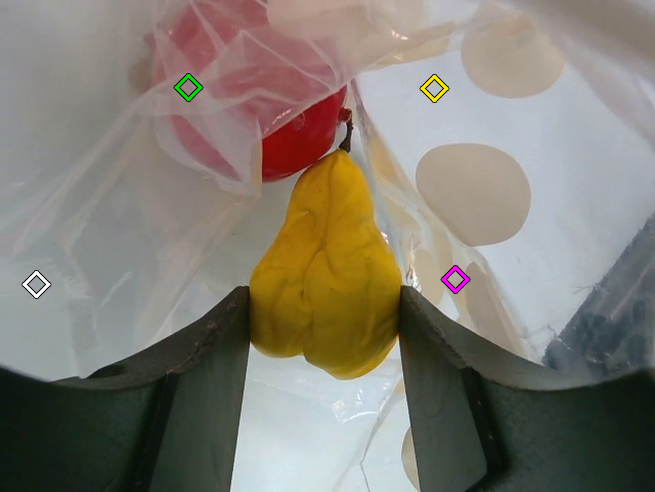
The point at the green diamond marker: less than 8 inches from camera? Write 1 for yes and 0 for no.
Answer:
1
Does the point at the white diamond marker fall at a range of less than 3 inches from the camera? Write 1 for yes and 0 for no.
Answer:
0
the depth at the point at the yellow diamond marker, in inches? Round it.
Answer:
9
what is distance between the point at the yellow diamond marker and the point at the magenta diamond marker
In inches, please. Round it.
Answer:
5
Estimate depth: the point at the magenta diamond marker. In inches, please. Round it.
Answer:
10
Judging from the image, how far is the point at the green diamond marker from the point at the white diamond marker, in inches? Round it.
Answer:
4
